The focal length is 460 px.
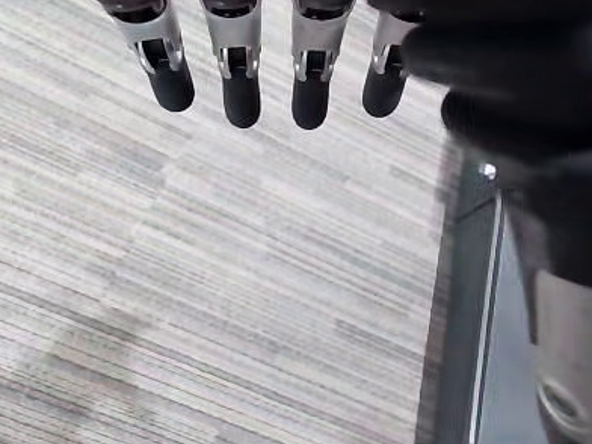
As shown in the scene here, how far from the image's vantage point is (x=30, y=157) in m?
0.599

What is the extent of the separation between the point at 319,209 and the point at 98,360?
373 mm

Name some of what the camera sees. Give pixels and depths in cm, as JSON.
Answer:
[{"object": "striped floor", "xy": [24, 227], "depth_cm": 56.2}]

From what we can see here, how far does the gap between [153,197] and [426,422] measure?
485 mm

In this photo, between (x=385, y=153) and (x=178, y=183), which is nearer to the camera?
(x=178, y=183)

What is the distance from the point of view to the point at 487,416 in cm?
52.0

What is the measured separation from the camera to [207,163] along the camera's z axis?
683 millimetres

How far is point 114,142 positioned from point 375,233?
416 mm

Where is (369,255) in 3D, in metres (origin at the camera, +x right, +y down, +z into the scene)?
(0.115, 0.053, 0.716)

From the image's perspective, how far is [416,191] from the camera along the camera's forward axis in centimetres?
80.8

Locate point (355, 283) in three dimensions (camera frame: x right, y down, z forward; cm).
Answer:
(9.0, 9.2, 68.8)

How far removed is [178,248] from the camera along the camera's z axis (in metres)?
0.615

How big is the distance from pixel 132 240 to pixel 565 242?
58.8 cm

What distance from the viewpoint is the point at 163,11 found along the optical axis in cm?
12.0

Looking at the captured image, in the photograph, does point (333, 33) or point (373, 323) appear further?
point (373, 323)

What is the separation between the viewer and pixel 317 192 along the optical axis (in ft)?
2.404

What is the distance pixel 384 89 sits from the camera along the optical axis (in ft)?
0.524

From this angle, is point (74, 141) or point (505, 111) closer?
point (505, 111)
